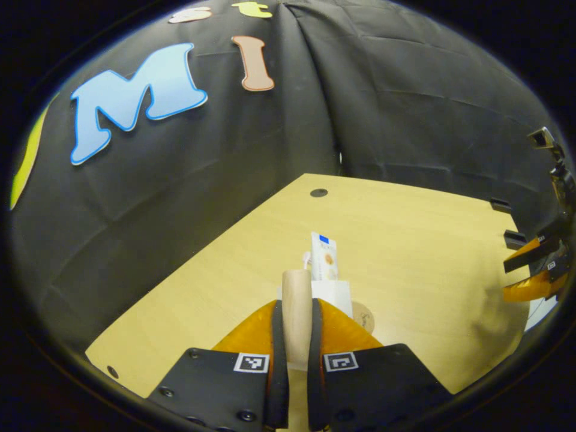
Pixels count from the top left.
Input: How far does the spot at pixel 282,79 lie from the point of view of this shot? In metres, please.
Output: 0.594 metres.
Input: I need to know which of the spot at pixel 155,309 and the coaster located at 364,315 is farther from the camera.
Output: The spot at pixel 155,309.
Input: How much more distant than the spot at pixel 384,183 is the spot at pixel 376,128? In metres, please.
Output: 0.155 metres.
Input: Give the depth of the spot at pixel 205,104 relative to the camera. In metres, please.
Output: 0.421 metres.
Input: Depth to the spot at pixel 279,192, please. In metres, please.
Output: 0.660 metres.
Input: Depth estimate for the spot at pixel 342,240, please. In metres, please.
Output: 0.396 metres.
Input: Roughly how far is the spot at pixel 282,79 from the coaster located at 364,315 in the actual scene? In metres, please.
Output: 0.904 metres.
Input: distance the spot at pixel 342,240 and the spot at pixel 279,192
In metres, please.
Output: 0.340 metres.
